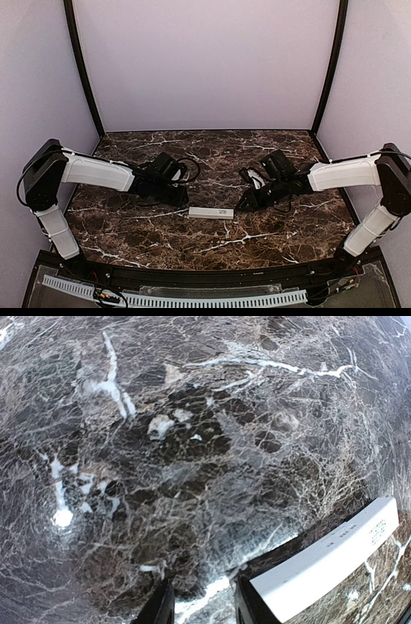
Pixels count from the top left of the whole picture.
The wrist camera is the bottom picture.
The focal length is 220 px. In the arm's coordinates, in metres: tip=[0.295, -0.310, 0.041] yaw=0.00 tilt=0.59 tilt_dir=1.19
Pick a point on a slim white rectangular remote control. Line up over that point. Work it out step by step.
Slim white rectangular remote control: pixel (327, 563)
Where the gripper would land: (193, 569)
Offset right in the picture ≈ 0.080 m
Offset up in the picture ≈ -0.002 m
Picture right, in the arm's axes = (cos(yaw), sin(yaw)) = (cos(0.00), sin(0.00)) = (1.000, 0.000)
Picture up, in the arm's axes = (-sin(yaw), cos(yaw)) = (0.000, 1.000)
Move = offset right × picture right + offset up × picture up = 0.080 × (1.000, 0.000) + (-0.002) × (0.000, 1.000) = (0.080, -0.002) m
New position = tip + move = (0.295, -0.310) + (0.080, -0.002) = (0.375, -0.312) m
Length of the move = √(0.080² + (-0.002)²) = 0.080 m
Lined up before the move (within 0.02 m)? 0.080 ≥ 0.02, so no
